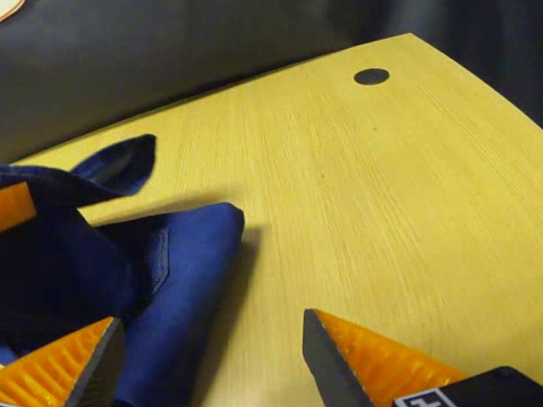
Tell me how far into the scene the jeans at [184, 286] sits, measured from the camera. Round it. I'd say 26 centimeters.
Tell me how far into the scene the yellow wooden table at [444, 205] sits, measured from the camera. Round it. I'd say 31 centimeters.
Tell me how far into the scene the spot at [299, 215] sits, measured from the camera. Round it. I'd say 36 centimeters.
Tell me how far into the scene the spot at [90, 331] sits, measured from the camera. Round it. I'd say 13 centimeters.
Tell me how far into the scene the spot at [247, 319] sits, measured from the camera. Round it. I'd say 29 centimeters.
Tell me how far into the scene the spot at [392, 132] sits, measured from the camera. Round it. I'd say 41 centimeters.
